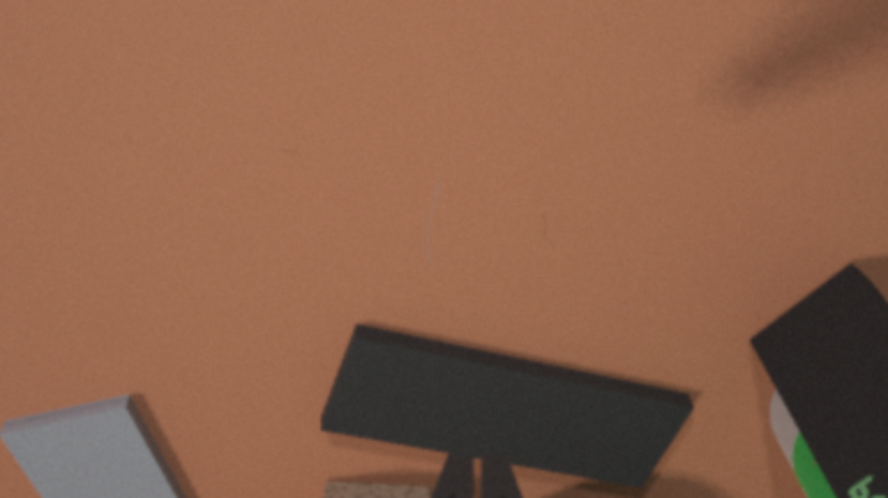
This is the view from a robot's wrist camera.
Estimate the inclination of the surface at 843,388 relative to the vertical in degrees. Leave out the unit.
0
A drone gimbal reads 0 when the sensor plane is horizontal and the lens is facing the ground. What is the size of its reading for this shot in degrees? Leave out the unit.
36
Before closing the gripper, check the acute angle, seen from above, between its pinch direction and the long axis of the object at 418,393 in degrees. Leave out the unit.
20
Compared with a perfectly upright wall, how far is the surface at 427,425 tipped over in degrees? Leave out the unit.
90
